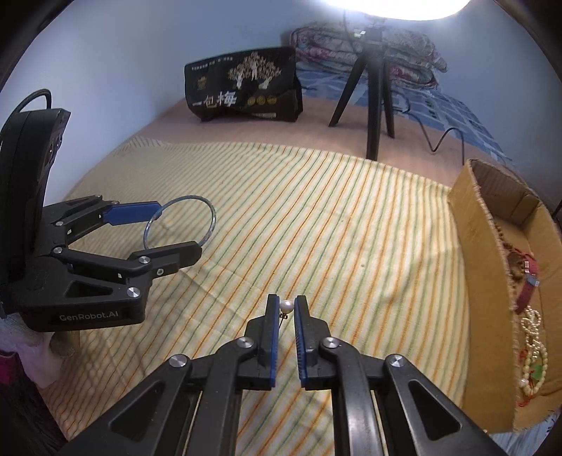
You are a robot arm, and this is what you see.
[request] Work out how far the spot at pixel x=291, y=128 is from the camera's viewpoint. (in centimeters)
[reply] 32.8 centimeters
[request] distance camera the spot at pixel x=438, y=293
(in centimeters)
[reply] 14.1 centimeters
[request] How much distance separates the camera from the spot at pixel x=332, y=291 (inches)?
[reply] 6.0 inches
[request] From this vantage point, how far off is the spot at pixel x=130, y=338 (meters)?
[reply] 0.135 meters
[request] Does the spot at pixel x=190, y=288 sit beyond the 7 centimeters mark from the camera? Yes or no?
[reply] yes
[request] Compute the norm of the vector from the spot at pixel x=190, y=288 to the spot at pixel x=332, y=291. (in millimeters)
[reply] 111 millimeters
